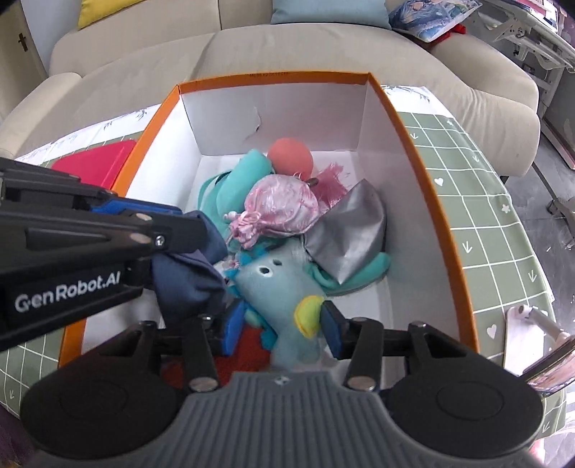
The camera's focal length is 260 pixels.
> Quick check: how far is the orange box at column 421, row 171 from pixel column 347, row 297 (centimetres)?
12.2 centimetres
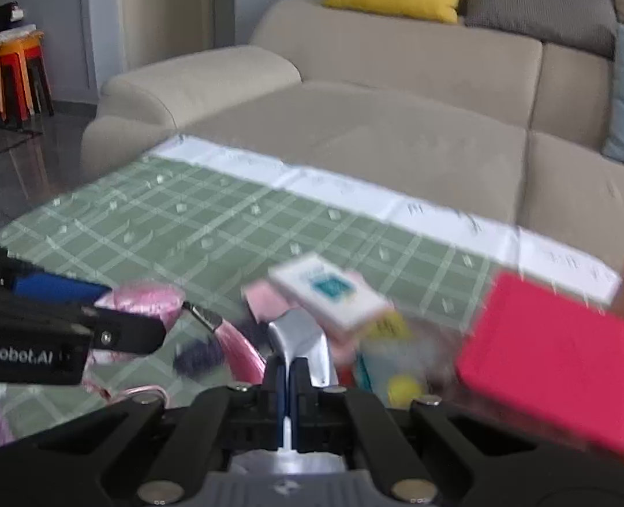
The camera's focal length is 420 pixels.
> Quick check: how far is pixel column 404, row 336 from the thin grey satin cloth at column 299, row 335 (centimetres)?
22.8 centimetres
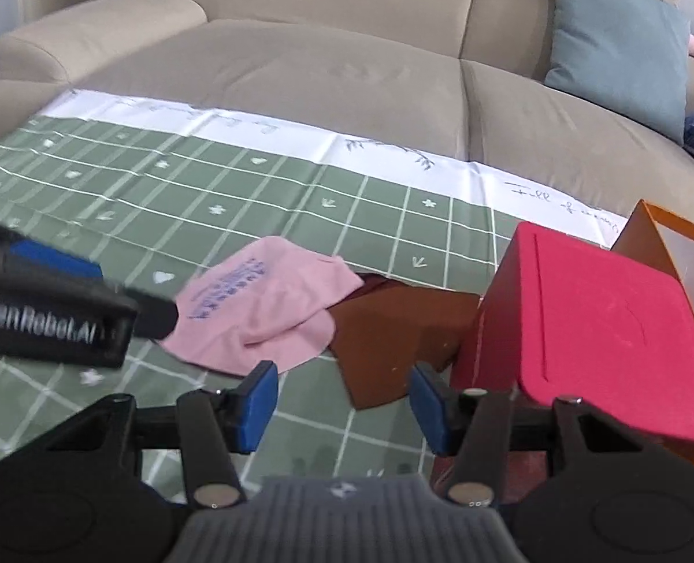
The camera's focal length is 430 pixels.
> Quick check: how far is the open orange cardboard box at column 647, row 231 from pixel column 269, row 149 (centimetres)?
38.5 centimetres
